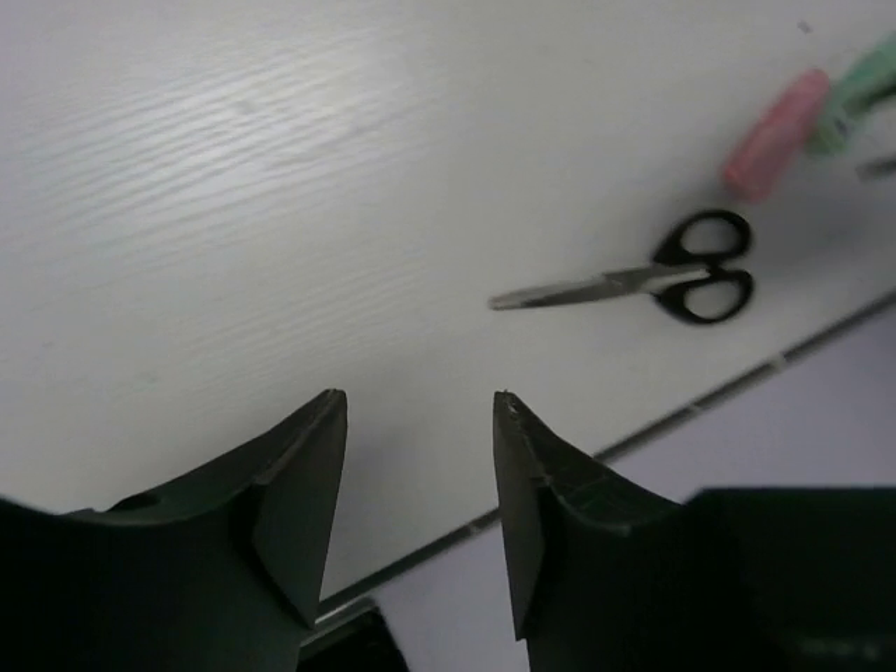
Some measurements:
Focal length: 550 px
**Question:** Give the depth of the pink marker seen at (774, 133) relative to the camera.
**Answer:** Close to 30.0 centimetres.

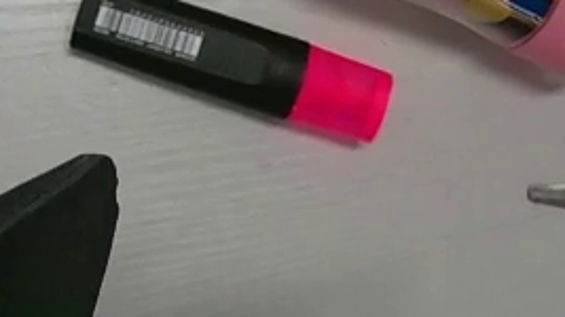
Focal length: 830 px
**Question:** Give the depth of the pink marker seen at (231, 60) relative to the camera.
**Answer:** Close to 26.4 centimetres.

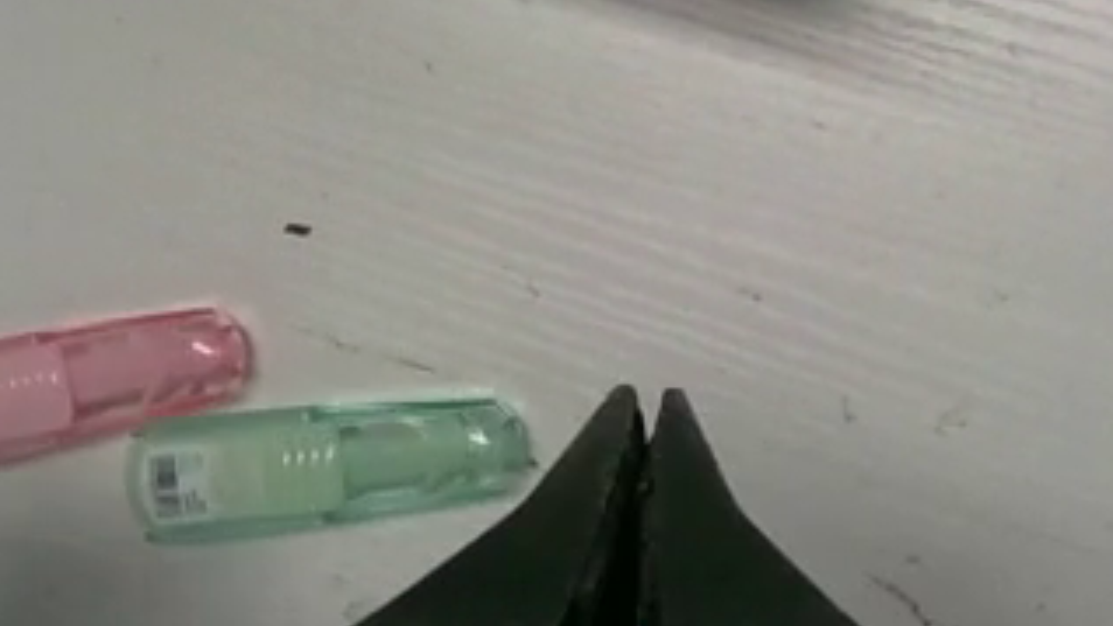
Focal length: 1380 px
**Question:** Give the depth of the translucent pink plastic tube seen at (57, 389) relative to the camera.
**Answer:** Close to 29.4 centimetres.

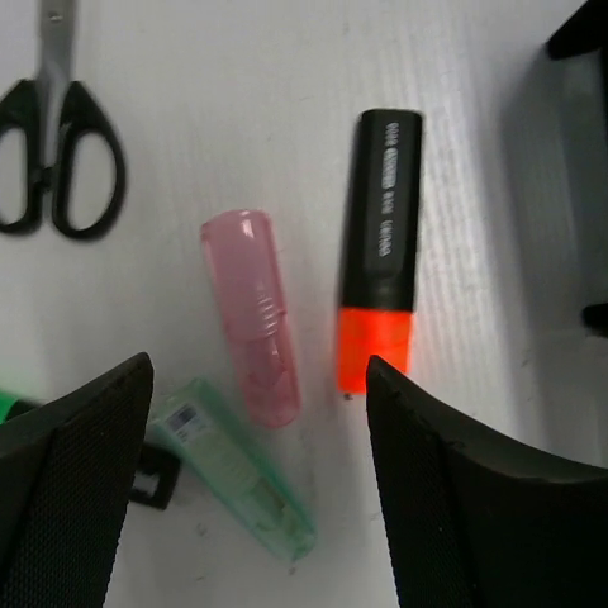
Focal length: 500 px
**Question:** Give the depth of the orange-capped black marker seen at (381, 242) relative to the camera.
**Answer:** Close to 18.0 centimetres.

